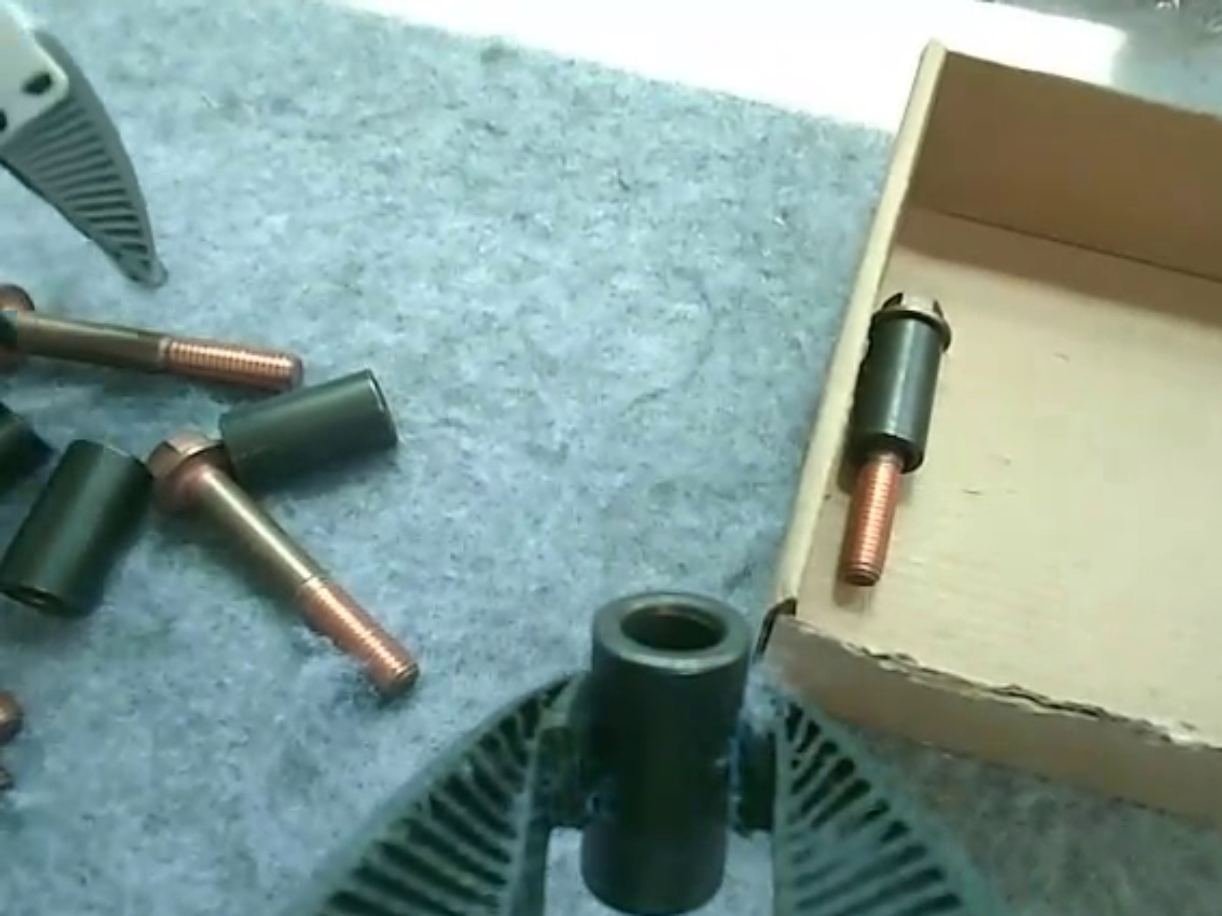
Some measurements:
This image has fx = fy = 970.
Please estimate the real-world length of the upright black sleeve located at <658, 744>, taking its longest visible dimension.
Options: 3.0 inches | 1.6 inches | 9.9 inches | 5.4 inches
1.6 inches
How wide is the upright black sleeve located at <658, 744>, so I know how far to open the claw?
0.7 inches
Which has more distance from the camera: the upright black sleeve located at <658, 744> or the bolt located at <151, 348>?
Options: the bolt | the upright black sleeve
the bolt
